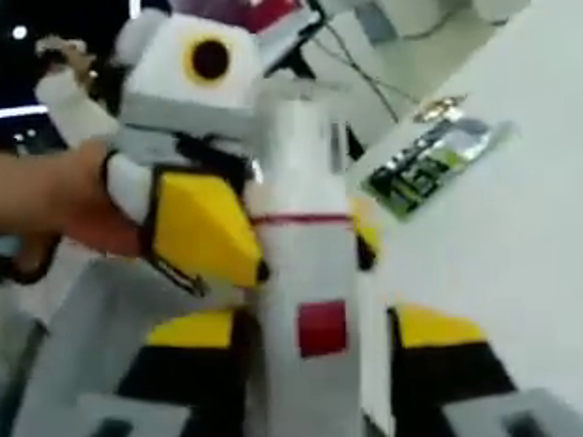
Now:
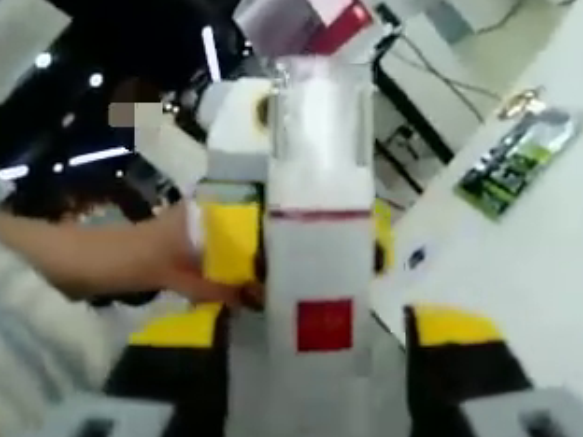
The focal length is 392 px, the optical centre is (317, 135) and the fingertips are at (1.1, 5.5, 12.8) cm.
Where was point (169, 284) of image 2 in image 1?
[65, 230]
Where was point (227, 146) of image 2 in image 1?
[150, 89]
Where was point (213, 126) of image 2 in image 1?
[136, 66]
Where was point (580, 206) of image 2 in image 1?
[492, 215]
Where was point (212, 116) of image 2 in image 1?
[135, 56]
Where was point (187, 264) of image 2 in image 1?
[90, 212]
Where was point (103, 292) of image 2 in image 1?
out of view
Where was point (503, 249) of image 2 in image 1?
[412, 248]
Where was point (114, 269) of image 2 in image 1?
out of view
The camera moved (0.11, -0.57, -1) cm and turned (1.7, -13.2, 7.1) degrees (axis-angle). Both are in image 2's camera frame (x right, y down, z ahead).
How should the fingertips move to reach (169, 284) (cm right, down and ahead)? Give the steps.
Same point in image 1: (65, 230)
Lens distortion: too large to triangulate
Estimated depth: about 25.7 cm
Right of the camera: about -10.8 cm
Down from the camera: about 10.9 cm
From the fingertips = (right, down, depth) - fingertips = (-10.8, 10.9, 25.7) - (1.1, 5.5, 12.8) = (-11.9, 5.4, 12.9) cm
Between the fingers? no
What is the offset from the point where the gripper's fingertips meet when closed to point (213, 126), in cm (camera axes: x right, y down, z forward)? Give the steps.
Same point in image 1: (136, 66)
Lens distortion: too large to triangulate
Estimated depth: about 22.5 cm
Right of the camera = (x - centre x) * depth / focal length = (213 - 317) * 22.5 / 392 = -6.0 cm
Down from the camera = (y - centre y) * depth / focal length = (126 - 135) * 22.5 / 392 = -0.5 cm
From the fingertips = (right, down, depth) - fingertips = (-6.0, -0.5, 22.5) - (1.1, 5.5, 12.8) = (-7.1, -6.0, 9.7) cm
Between the fingers? no
